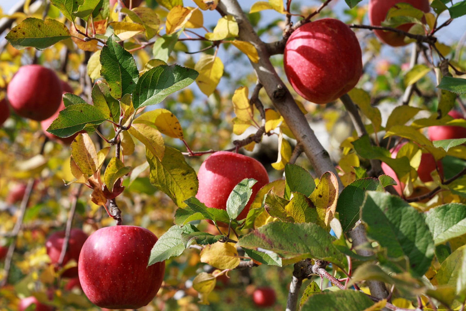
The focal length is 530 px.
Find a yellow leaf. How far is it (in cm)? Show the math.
Position in the image: (326, 198)
Opposite edges: (324, 228), (327, 171)
Size in pixels = √((327 − 324)² + (228 − 171)²) = 57 px
Actual size ≈ 4.9 cm
Distance = focal length × actual size / size in pixels = 530 × 4.9 / 57 = 45.6 cm
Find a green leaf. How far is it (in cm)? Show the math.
Position in the image: (294, 241)
Opposite edges: (241, 237), (342, 254)
Size in pixels = √((342 − 241)² + (254 − 237)²) = 102 px
Actual size ≈ 7.4 cm
Distance = focal length × actual size / size in pixels = 530 × 7.4 / 102 = 38.5 cm
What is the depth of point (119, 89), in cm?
49.4
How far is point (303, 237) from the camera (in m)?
0.39
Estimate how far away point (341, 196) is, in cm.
46.0
